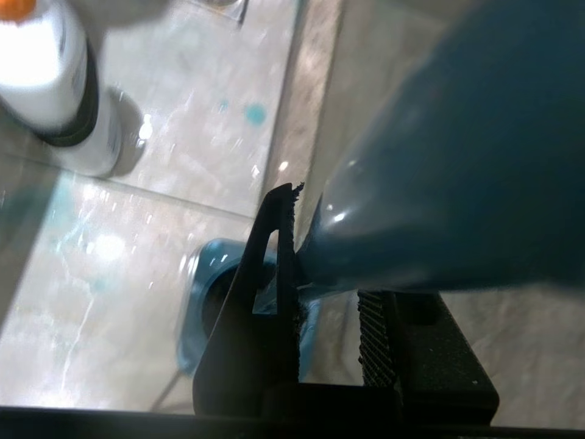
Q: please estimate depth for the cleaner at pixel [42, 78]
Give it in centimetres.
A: 22.6
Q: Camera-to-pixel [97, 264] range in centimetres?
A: 41.5
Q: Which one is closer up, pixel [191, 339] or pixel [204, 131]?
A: pixel [191, 339]
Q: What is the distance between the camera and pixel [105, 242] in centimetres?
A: 41.8
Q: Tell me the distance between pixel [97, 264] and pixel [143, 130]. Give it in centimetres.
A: 15.4
